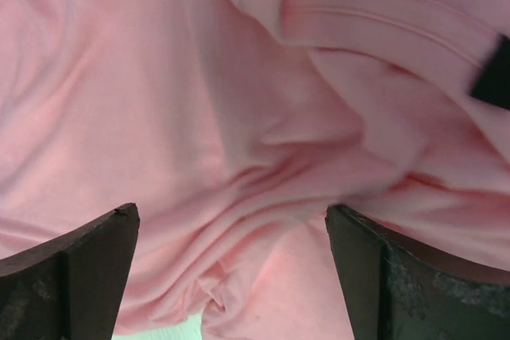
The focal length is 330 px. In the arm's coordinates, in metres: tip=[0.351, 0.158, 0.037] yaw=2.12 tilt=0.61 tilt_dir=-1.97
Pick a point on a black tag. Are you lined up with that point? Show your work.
Black tag: pixel (504, 72)
Where the gripper would land if lowered vertically: (254, 184)
Offset right in the image ≈ 0.094 m
Offset up in the image ≈ 0.061 m
Image right, in the arm's axes = (cos(yaw), sin(yaw)) = (cos(2.12), sin(2.12)) = (-0.522, 0.853)
Image up, in the arm's axes = (-sin(yaw), cos(yaw)) = (-0.853, -0.522)
Move = offset right × image right + offset up × image up = 0.094 × (-0.522, 0.853) + 0.061 × (-0.853, -0.522) = (-0.101, 0.048) m
Goal = tip + move = (0.351, 0.158) + (-0.101, 0.048) = (0.250, 0.206) m
Distance to move = √((-0.101)² + 0.048²) = 0.112 m
Lined up (within 0.02 m)? 0.112 ≥ 0.02, so no
